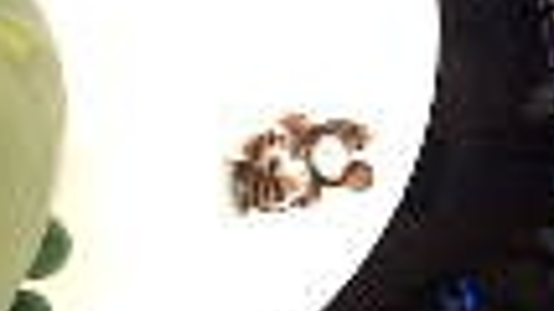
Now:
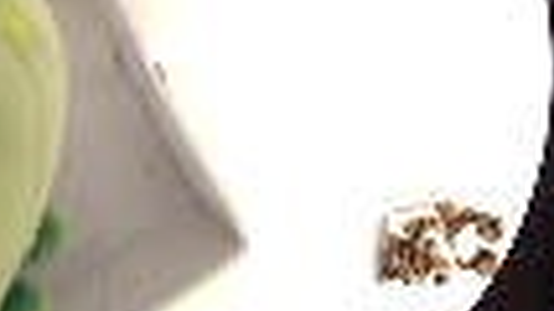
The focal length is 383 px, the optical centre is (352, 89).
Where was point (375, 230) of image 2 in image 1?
[224, 159]
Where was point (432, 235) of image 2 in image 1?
[275, 153]
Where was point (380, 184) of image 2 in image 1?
[218, 108]
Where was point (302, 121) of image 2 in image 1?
[112, 58]
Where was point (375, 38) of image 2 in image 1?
out of view
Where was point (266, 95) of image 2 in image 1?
[69, 40]
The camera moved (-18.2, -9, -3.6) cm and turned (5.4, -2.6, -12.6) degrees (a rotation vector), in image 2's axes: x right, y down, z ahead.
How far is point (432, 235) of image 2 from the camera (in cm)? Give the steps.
Match in image 1: (275, 153)
Lens distortion: too large to triangulate
Depth by eye ≈ 45.2 cm
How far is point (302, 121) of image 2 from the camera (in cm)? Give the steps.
Match in image 1: (112, 58)
Lens distortion: too large to triangulate
Depth by eye ≈ 43.3 cm
